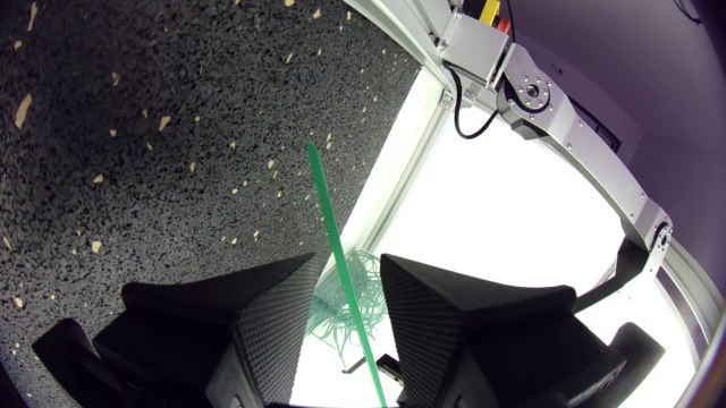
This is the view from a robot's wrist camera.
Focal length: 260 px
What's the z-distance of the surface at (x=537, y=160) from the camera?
About 55 centimetres
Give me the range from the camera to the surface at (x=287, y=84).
About 12 centimetres
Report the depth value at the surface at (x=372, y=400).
About 54 centimetres
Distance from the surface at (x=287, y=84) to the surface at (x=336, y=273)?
About 49 centimetres
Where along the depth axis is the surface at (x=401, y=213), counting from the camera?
About 77 centimetres
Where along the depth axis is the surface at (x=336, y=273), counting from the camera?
About 54 centimetres
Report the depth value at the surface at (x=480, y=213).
About 66 centimetres
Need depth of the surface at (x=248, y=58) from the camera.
About 9 centimetres
